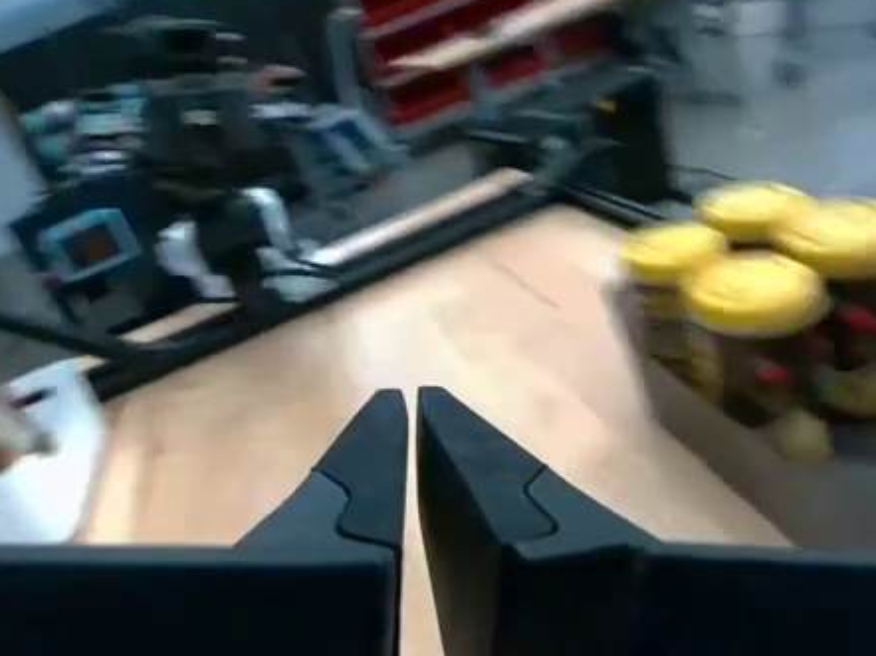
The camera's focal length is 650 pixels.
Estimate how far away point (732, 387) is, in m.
0.296
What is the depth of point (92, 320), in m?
2.709
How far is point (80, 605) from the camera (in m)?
0.036
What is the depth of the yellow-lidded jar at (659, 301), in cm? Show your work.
Actual span ≈ 7.1 cm
Opposite edges: (646, 348), (682, 223)
Apparent span = √((682 − 646)² + (348 − 223)²) = 130 px
Depth = focal length × actual span / apparent span = 650 × 7.1 / 130 = 35.5 cm
